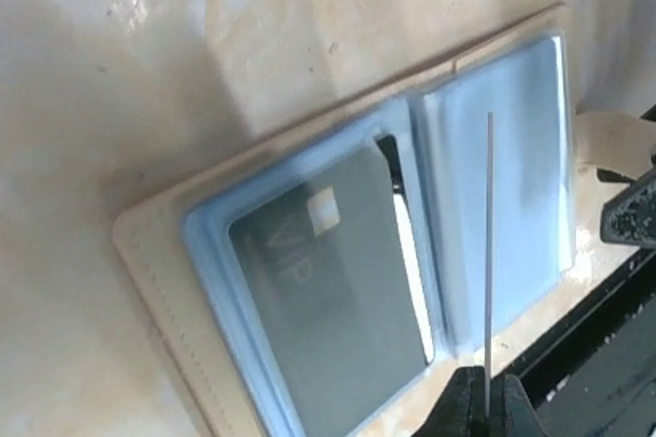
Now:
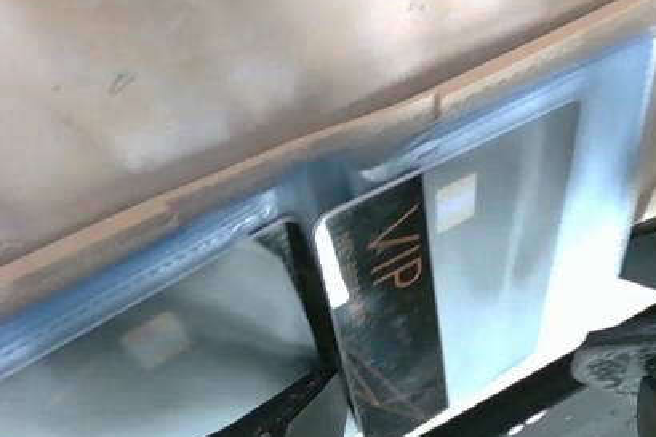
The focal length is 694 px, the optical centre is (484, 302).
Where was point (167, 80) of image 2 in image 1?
[351, 47]
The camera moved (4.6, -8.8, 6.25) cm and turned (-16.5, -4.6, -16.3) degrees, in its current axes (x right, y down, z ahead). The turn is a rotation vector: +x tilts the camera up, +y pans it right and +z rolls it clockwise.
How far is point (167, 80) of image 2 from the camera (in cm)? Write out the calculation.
In image 1: (351, 47)
Lens distortion: small
Without the rotation = (351, 47) rotated by (16.5, 4.6, 16.3) degrees = (510, -234)
Parallax in x = 510 - 167 = 343 px
Pixels from centre = 510 - 484 = 26 px
Depth = (focal length · move right - pixels from centre · move ahead) / parallax = (694 · 4.6 - 26 · 6.25) / 343 = (3192.4 - 162.5) / 343 = 3029.9 / 343 = 8.8 cm
